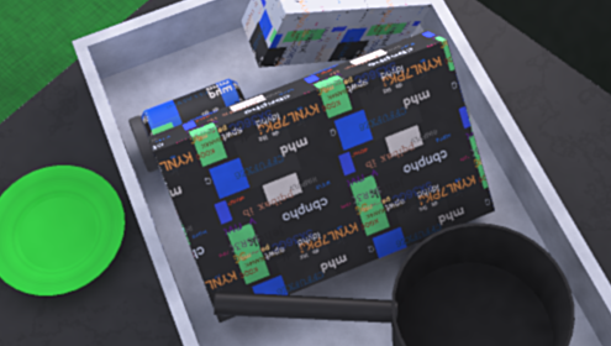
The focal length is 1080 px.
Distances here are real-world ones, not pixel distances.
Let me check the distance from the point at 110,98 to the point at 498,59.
1.5 feet
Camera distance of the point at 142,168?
4.0 feet
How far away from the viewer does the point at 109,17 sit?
7.6 feet
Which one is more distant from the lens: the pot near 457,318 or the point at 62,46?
the point at 62,46
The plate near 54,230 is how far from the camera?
3.9 feet
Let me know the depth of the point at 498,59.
4.1 feet
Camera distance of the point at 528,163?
3.7 feet
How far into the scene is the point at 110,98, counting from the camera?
4.1 feet
